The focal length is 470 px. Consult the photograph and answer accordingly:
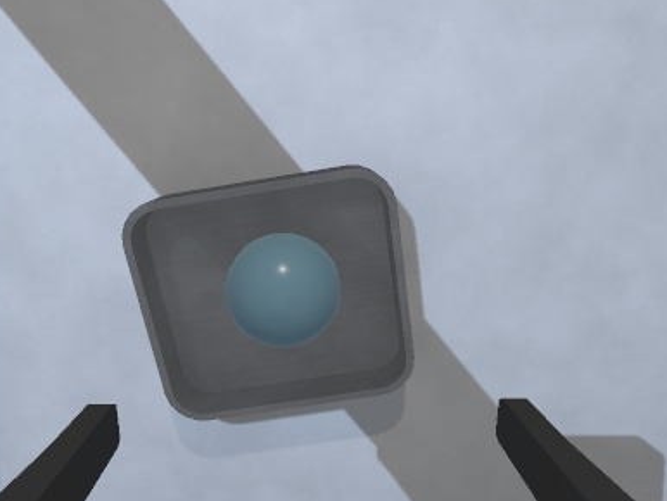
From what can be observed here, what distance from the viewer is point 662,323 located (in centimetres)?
28.0

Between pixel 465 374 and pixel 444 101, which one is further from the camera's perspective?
pixel 465 374

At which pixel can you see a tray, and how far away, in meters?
(201,323), 0.265 meters

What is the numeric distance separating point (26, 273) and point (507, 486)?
321mm

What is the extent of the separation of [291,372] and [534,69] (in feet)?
0.683

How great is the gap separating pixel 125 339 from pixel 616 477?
0.322m

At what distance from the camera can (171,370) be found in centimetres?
25.5

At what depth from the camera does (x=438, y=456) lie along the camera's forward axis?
0.296 meters

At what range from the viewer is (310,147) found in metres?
0.247

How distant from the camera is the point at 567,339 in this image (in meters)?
0.280

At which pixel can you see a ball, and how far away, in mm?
(282, 291), 204 mm

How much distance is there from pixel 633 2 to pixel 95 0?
0.851ft

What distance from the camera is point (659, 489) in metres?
0.309

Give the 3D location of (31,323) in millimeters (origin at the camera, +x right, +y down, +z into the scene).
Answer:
(-174, 43, 264)

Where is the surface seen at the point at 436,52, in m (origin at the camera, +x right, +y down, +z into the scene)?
(0.051, -0.098, 0.238)

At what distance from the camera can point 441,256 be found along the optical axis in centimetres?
26.4

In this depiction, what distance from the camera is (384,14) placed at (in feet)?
0.765

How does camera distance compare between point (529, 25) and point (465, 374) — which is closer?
point (529, 25)
